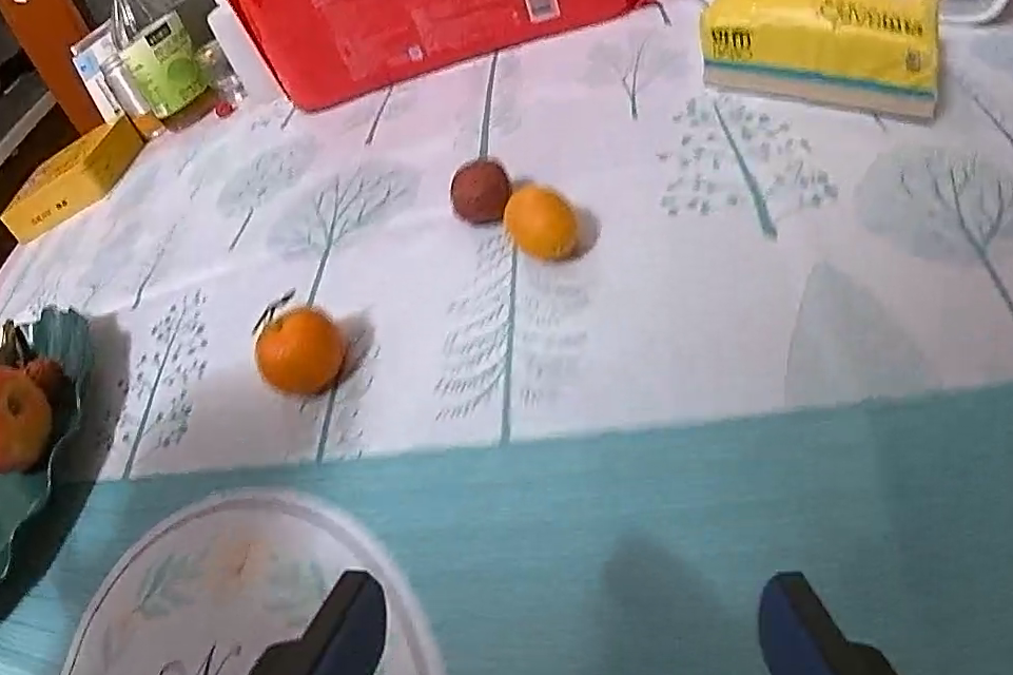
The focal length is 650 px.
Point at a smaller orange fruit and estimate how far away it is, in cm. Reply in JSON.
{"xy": [296, 347], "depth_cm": 24.8}
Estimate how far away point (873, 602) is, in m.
0.172
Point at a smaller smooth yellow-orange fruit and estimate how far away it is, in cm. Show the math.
Position in the image: (537, 214)
Edge pixels: (504, 222), (577, 222)
Size in the image = 577 - 504 = 73 px
Real size ~ 3.1 cm
Distance from the camera = focal length * real size / size in the image = 650 * 3.1 / 73 = 27.6 cm
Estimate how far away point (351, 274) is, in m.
0.310
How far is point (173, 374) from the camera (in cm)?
30.3
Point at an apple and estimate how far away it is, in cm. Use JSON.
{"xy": [21, 432], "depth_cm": 26.3}
